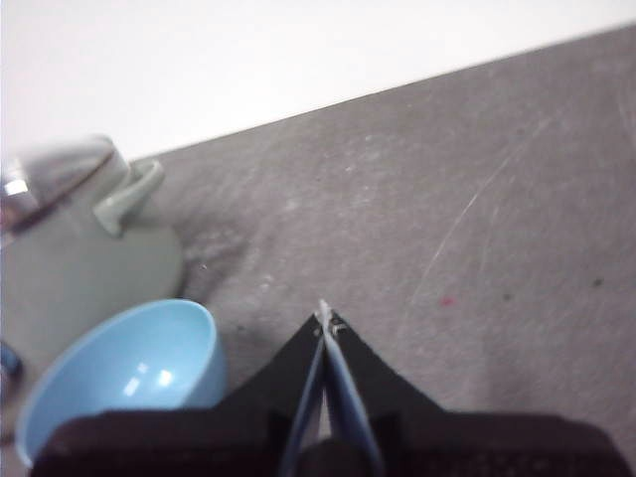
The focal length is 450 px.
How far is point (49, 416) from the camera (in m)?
0.270
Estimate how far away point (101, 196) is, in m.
0.321
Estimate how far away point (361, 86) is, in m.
0.743
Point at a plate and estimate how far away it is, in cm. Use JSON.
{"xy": [129, 374], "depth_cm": 31.0}
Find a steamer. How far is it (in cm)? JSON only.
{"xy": [79, 248], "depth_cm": 30.3}
